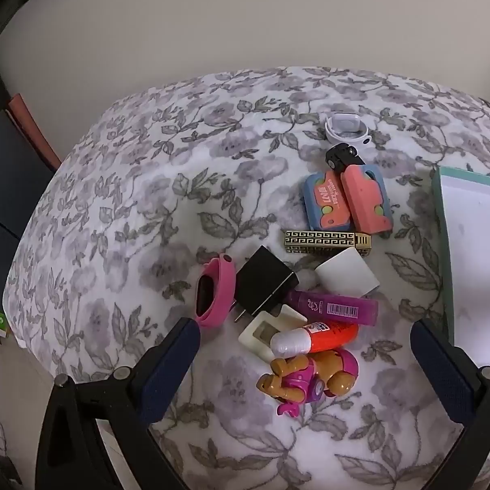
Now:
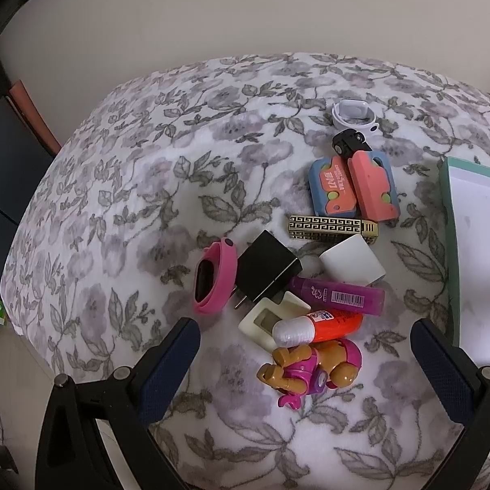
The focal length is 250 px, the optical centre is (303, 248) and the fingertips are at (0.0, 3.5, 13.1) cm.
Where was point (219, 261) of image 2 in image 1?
[218, 276]
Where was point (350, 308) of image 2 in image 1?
[346, 319]
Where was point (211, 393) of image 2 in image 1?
[213, 404]
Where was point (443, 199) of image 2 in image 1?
[436, 208]
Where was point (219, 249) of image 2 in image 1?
[218, 265]
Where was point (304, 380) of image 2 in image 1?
[302, 389]
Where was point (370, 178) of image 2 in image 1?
[362, 191]
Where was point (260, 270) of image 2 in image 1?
[258, 284]
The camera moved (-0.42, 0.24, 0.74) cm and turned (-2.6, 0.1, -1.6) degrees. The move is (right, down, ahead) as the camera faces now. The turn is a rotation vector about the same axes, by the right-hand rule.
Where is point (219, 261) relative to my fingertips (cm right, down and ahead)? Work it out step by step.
In image 1: (218, 276)
Lens distortion: small
Corrected for the turn = (218, 276) rotated by (2.6, -0.1, 1.6) degrees = (217, 262)
Shift in x = 217 - 219 = -2 px, too small to triangulate
Estimated depth ≈ 20.3 cm
Right of the camera ≈ -7.2 cm
Down from the camera ≈ 1.0 cm
From the fingertips = (right, down, depth) - fingertips = (-7.2, 1.0, 20.3) - (0.0, 3.5, 13.1) = (-7.2, -2.5, 7.2) cm
Between the fingers? no
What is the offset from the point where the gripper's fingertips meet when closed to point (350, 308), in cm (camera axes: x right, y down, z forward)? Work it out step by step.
In image 1: (346, 319)
Lens distortion: small
Corrected for the turn = (346, 319) rotated by (2.6, -0.1, 1.6) degrees = (343, 308)
Shift in x = 343 - 350 = -7 px, too small to triangulate
Estimated depth ≈ 17.6 cm
Right of the camera ≈ 3.4 cm
Down from the camera ≈ 4.4 cm
From the fingertips = (right, down, depth) - fingertips = (3.4, 4.4, 17.6) - (0.0, 3.5, 13.1) = (3.4, 0.9, 4.5) cm
Between the fingers? no
